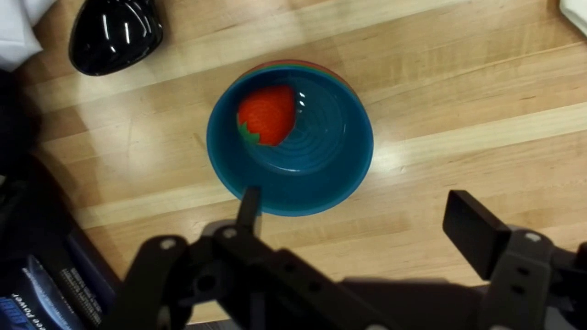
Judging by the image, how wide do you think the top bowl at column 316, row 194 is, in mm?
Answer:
122 mm
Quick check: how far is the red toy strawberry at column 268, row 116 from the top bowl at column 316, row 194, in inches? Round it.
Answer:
3 in
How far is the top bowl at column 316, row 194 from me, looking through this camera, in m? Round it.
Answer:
0.29 m
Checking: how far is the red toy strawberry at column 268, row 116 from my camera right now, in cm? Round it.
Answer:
25 cm
